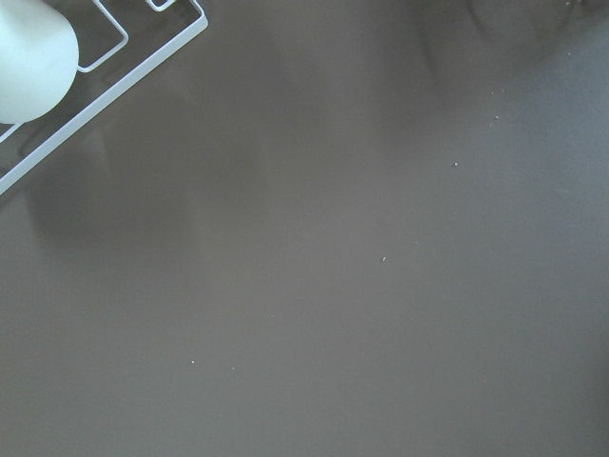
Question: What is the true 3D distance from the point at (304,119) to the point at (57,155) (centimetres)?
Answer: 19.3 cm

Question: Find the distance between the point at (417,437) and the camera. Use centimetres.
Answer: 32.4 cm

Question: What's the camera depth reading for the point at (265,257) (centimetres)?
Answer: 33.5 cm

